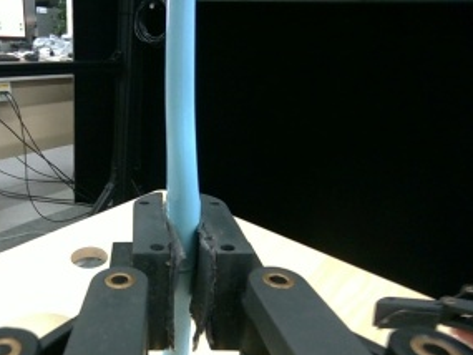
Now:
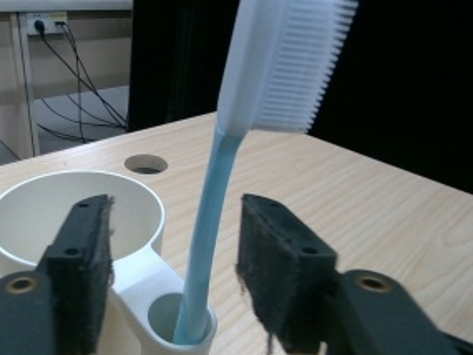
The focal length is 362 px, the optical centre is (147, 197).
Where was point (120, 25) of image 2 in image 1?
[63, 90]
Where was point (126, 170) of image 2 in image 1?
[72, 265]
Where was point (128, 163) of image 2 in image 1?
[73, 257]
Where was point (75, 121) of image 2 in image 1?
[21, 179]
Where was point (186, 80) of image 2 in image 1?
[127, 143]
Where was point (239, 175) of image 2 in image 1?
hidden
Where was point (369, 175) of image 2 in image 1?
[274, 250]
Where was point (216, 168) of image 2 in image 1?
moved
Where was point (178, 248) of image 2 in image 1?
hidden
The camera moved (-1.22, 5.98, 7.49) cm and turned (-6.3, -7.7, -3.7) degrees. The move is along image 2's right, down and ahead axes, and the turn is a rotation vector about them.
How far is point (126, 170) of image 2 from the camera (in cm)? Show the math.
Same point in image 1: (72, 265)
Lens distortion: small
With the camera's turn undone = (72, 265) rotated by (6.3, 7.7, 3.7) degrees = (120, 220)
Parallax in y = 220 - 170 = 50 px
Pixels from centre = 220 - 197 = 23 px
Depth = (focal length * move down - pixels from centre * move ahead) / parallax = (362 * 5.98 - 23 * 7.49) / 50 = (2164.76 - 172.27) / 50 = 1992.49 / 50 = 39.8 cm
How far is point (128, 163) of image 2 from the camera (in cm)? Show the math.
Same point in image 1: (73, 257)
Lens distortion: small
With the camera's turn undone = (73, 257) rotated by (6.3, 7.7, 3.7) degrees = (121, 213)
Parallax in y = 213 - 163 = 50 px
Pixels from centre = 213 - 197 = 16 px
Depth = (focal length * move down - pixels from centre * move ahead) / parallax = (362 * 5.98 - 16 * 7.49) / 50 = (2164.76 - 119.84) / 50 = 2044.92 / 50 = 40.9 cm
